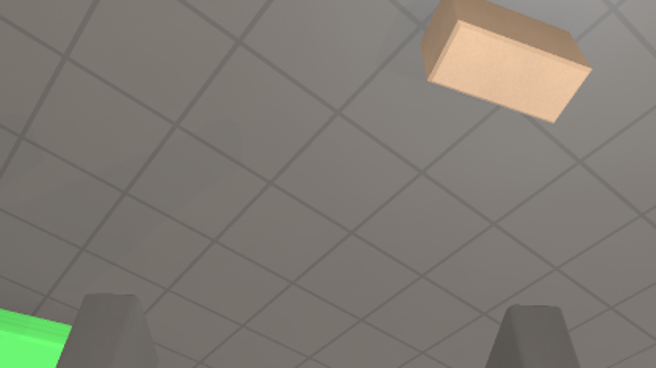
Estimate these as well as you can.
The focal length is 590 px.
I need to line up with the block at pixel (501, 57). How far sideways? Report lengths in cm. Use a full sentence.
The left/right gap between the gripper fingers and the block at pixel (501, 57) measures 5.0 cm to the right.
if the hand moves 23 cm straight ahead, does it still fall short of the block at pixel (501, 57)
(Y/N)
N
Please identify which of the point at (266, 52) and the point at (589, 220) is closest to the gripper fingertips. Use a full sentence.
Of the point at (266, 52) and the point at (589, 220), the manipulator's fingertips sit nearer to the point at (266, 52).
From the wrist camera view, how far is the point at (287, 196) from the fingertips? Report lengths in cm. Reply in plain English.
Straight-line range from the fingertips to the point at (287, 196): 14.6 cm.
